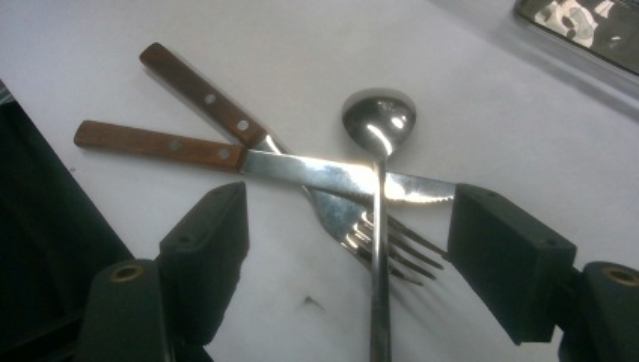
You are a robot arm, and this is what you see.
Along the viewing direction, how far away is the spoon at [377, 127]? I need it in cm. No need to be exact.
Somewhere near 16 cm.

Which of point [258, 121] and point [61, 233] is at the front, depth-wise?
Point [258, 121] is closer to the camera.

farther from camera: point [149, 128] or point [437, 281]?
My answer is point [149, 128].

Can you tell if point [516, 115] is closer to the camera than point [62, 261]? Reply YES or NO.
YES

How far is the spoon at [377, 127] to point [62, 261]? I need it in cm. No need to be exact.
21 cm

